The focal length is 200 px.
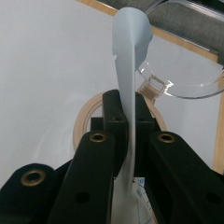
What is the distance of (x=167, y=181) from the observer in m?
0.064

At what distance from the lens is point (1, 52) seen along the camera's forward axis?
10.64 inches

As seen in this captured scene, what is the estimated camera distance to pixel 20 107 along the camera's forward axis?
0.821 feet

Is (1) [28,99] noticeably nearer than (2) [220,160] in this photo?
Yes

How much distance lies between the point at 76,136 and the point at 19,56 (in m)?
0.179

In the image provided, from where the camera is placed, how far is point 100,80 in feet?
0.953

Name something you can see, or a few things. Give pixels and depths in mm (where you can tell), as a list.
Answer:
- tan ring [84,126]
- lid [199,51]: 360 mm
- packet [129,93]

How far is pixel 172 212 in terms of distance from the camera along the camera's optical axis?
62mm

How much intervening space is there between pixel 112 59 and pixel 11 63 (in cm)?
14.3

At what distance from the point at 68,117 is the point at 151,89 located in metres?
0.125

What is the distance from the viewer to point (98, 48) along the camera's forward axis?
310 mm

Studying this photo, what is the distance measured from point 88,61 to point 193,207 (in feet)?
0.888

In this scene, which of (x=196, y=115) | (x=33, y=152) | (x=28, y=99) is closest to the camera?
(x=33, y=152)

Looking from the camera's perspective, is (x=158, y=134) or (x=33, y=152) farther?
(x=33, y=152)

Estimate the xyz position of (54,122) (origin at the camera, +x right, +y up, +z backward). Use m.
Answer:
(-0.073, -0.014, -0.253)

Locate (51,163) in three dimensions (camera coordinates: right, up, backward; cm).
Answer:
(-7.1, -6.1, -23.6)

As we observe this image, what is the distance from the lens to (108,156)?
6.9 centimetres

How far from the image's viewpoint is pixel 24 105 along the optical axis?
25.2 cm
